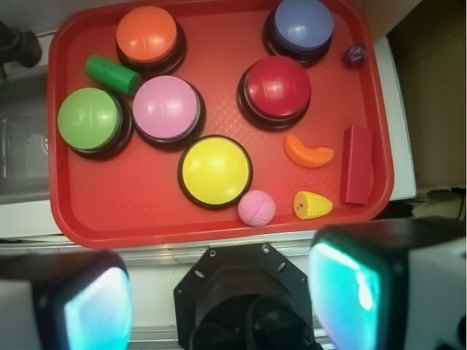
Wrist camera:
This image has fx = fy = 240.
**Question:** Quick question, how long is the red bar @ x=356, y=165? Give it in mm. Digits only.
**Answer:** 93

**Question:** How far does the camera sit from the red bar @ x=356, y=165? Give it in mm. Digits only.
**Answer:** 286

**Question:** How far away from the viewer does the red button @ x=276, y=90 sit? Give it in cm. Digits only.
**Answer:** 25.9

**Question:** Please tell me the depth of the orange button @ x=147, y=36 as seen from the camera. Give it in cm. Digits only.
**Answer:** 26.2

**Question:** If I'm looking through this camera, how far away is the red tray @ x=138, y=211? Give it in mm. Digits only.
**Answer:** 287

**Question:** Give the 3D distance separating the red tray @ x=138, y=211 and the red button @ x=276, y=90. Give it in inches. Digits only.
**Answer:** 8.3

